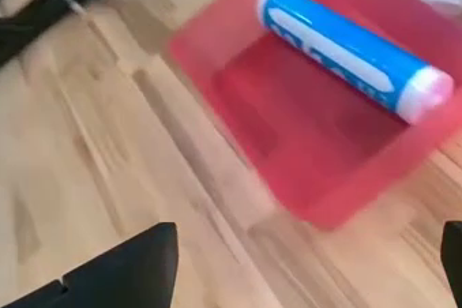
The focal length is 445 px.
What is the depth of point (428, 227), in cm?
33.7
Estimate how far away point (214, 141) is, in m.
0.453
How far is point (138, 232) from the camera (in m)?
0.435
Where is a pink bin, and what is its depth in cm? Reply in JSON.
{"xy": [243, 80], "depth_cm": 47.6}
